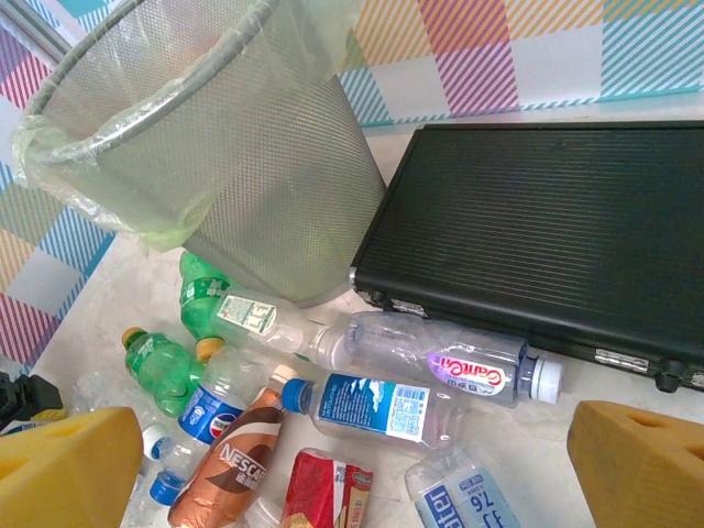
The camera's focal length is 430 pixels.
If motion from the green bottle at (160,363)'s position to the white cap at (546,385)'s position continued one more equal step, would it end up to the left or right of the white cap at (546,385)?
right
After swapping the blue cap at (297,391) with the white cap at (546,385), is the white cap at (546,385) on the left or right side of the blue cap at (297,391), as seen by the camera?
left
With the camera turning leftward, would whatever is at the centre of the current view leave the shot later or earlier than the green bottle at (160,363)?
earlier
